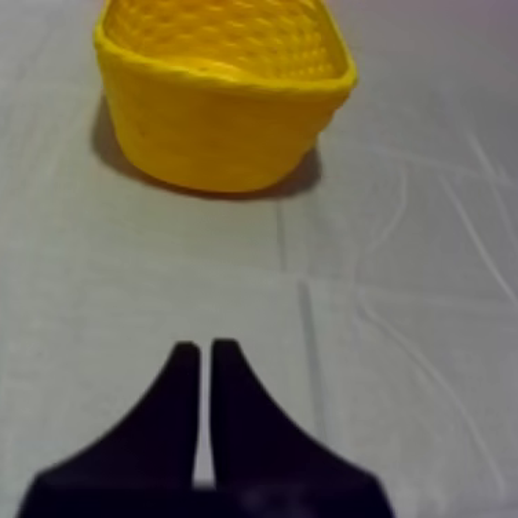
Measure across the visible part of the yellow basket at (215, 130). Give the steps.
Real span ≈ 16.0 cm
Edges: (105, 97), (347, 97)
Span in pixels = 347 - 105 = 242 px
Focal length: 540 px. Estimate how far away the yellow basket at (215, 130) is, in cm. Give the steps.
Depth = focal length × real span / span in pixels = 540 × 16.0 / 242 = 35.7 cm
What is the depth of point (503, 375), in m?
0.338
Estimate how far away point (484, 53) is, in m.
0.616
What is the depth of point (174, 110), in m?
0.318
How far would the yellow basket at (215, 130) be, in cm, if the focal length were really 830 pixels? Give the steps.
Depth = focal length × real span / span in pixels = 830 × 16.0 / 242 = 54.9 cm
